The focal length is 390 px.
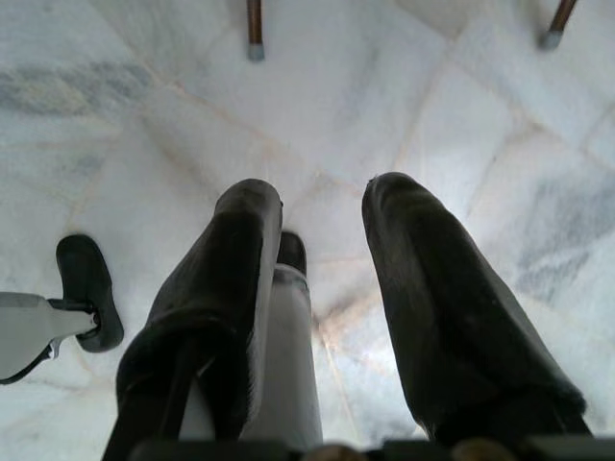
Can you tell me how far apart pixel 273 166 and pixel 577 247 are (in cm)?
54.2

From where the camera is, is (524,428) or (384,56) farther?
(384,56)

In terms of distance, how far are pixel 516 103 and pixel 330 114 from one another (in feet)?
1.038

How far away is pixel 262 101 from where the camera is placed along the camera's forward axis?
0.634m

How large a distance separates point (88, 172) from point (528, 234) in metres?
0.746

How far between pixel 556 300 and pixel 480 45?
17.96 inches

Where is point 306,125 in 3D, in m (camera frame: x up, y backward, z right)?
(0.168, -0.638, 0.001)

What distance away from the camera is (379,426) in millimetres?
675

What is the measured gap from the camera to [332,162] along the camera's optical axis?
64.2cm

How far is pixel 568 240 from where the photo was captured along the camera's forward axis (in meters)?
0.666

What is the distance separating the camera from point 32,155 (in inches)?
24.89

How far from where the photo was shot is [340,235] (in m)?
0.650

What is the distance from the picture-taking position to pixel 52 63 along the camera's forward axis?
626 mm

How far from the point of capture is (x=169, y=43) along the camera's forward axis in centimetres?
62.6

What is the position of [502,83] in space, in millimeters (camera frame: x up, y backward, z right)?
(242, -646, 330)

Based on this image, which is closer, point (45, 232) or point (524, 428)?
point (524, 428)

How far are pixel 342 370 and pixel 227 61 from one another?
1.807ft

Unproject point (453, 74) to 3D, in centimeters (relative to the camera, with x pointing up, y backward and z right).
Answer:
(25.5, -64.3, 24.6)

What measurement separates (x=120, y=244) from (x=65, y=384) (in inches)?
10.30

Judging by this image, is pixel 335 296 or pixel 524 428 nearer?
pixel 524 428

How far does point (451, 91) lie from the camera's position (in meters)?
0.644
